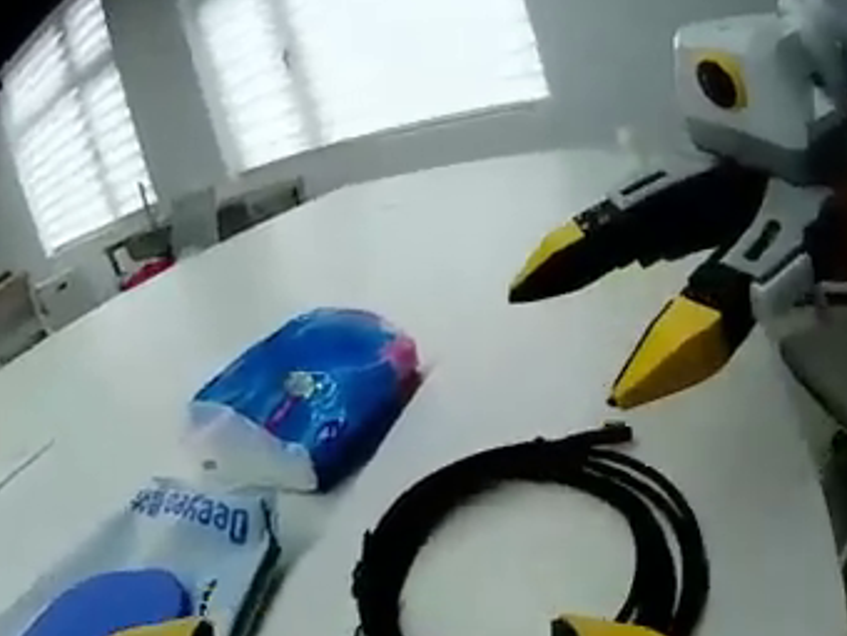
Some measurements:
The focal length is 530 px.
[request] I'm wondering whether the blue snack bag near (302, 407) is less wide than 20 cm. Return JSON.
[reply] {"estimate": true}
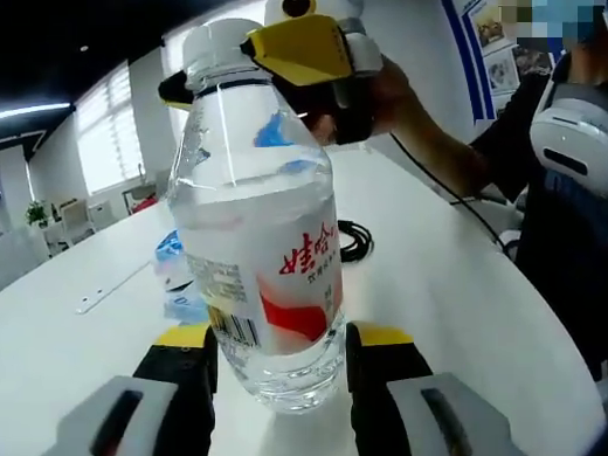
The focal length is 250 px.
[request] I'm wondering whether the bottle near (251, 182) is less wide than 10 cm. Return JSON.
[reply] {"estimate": true}
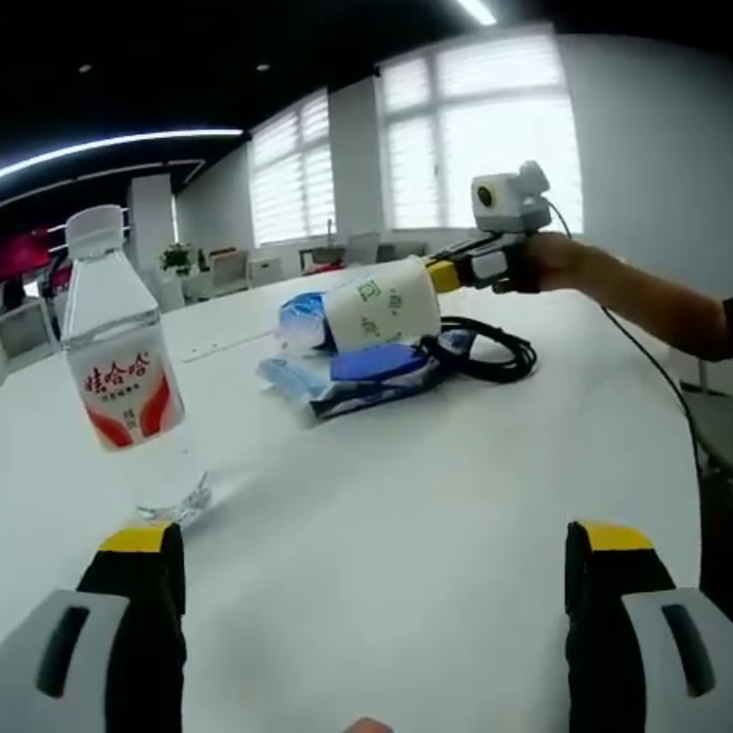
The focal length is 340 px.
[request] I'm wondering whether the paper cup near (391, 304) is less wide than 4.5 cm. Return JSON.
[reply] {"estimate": false}
